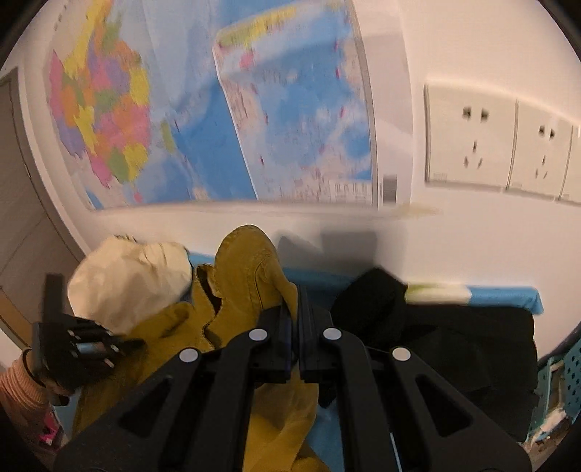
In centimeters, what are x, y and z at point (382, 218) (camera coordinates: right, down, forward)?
(8.6, -1.6, 20.0)

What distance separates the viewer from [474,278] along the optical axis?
196 mm

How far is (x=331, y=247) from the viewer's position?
24.9 centimetres

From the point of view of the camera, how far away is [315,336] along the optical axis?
3.04 inches

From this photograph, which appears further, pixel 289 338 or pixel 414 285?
pixel 414 285

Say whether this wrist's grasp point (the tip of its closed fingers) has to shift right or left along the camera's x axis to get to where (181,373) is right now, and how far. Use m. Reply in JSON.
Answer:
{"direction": "left", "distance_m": 0.035}

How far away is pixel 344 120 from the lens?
153 millimetres

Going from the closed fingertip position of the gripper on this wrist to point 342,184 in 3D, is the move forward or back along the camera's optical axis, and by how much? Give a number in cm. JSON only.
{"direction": "forward", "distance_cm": 6.3}

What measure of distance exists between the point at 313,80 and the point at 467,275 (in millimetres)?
256

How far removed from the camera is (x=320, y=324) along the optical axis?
0.08 m

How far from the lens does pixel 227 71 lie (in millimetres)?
151

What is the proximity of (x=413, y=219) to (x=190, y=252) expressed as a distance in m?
0.36

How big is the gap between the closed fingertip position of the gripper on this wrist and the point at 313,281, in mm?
165

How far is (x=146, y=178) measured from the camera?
0.29 meters

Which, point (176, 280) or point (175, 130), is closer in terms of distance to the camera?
point (175, 130)

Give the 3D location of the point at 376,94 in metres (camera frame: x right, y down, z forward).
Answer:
(0.061, -0.102, 0.130)

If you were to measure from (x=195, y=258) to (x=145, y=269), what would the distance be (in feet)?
0.33

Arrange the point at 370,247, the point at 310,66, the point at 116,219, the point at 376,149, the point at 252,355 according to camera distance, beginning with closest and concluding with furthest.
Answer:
the point at 252,355 < the point at 310,66 < the point at 376,149 < the point at 370,247 < the point at 116,219

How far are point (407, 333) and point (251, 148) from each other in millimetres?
243

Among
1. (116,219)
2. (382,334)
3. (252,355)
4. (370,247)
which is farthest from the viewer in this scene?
(116,219)

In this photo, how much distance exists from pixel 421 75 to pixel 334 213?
151mm

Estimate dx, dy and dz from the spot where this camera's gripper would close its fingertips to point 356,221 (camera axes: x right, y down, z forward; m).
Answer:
(0.062, -0.050, 0.085)

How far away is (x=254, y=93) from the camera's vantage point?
16.0cm

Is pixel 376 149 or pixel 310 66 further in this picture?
pixel 376 149

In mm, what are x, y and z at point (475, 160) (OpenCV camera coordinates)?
(146, -59, 125)

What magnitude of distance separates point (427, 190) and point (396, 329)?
13.5 cm

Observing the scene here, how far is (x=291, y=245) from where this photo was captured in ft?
0.90
